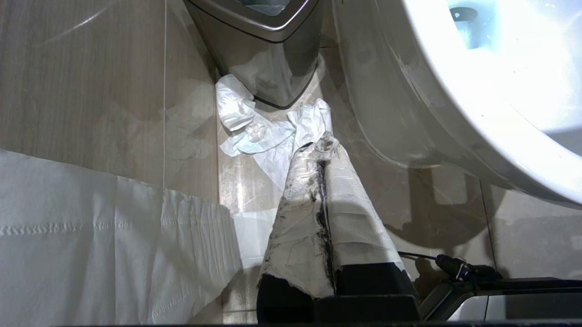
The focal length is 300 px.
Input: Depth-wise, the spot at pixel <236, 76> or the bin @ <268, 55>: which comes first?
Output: The bin @ <268, 55>
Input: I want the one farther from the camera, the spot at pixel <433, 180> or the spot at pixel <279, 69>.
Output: The spot at pixel <433, 180>
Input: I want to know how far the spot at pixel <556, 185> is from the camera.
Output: 7.8 inches
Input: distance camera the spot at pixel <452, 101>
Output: 8.3 inches
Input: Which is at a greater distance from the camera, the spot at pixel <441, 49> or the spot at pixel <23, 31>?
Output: The spot at pixel <23, 31>
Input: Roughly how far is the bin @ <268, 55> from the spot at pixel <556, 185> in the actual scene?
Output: 16.0 inches
